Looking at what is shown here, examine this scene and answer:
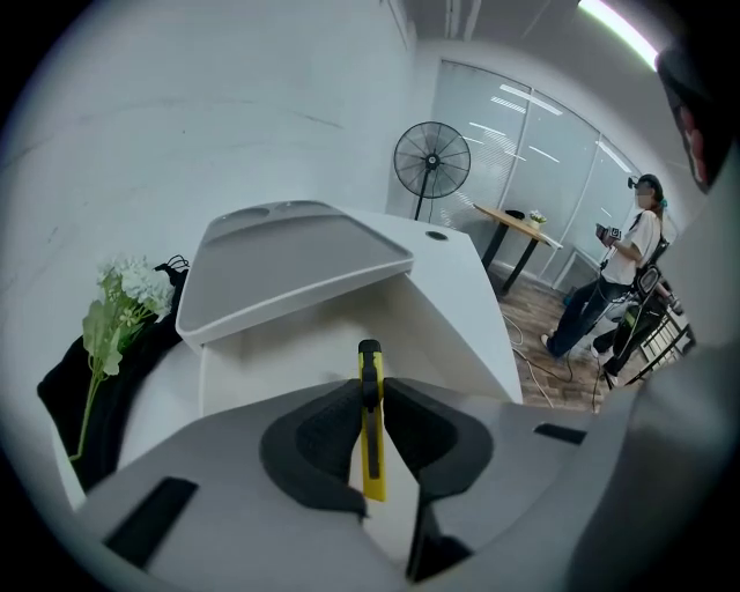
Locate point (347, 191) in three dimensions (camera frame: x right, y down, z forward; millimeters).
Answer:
(-135, -589, 894)

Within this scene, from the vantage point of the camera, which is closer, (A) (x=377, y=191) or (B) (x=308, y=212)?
(B) (x=308, y=212)

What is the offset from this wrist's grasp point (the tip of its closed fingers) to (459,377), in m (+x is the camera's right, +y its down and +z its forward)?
(0.064, 0.014, 0.016)

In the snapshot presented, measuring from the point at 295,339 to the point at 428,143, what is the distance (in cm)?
202.8

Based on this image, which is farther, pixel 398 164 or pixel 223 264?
pixel 398 164

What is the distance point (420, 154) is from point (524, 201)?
1.426 metres

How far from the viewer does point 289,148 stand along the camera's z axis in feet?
1.361

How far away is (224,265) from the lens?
11.9 cm

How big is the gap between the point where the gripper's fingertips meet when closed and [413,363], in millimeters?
57

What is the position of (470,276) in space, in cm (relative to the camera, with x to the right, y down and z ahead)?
(19.3, -3.7, 31.5)

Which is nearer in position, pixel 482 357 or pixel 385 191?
pixel 482 357

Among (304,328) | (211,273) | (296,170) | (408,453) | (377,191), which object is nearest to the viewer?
(408,453)

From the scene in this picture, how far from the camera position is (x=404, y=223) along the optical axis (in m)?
0.510

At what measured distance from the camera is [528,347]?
1.113 metres

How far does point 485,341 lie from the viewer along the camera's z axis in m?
0.199

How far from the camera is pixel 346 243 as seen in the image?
0.553ft

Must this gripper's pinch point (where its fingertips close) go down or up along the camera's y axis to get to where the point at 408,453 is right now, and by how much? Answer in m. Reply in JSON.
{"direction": "down", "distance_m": 0.029}

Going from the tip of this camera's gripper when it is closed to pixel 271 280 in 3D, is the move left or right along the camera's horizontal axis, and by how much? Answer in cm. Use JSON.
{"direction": "left", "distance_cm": 7.7}

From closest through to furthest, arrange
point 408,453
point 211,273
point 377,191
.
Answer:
point 408,453, point 211,273, point 377,191

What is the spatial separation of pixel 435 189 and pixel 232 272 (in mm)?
2009

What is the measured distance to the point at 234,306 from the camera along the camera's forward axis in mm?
88

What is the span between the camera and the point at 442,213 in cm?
202.3

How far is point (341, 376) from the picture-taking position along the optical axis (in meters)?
0.138

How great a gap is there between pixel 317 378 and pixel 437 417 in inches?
4.15

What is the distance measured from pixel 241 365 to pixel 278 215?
0.637 feet

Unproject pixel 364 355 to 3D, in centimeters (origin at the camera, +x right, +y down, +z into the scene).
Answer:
(-0.5, 4.2, 11.7)

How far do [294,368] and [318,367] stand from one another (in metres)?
0.022
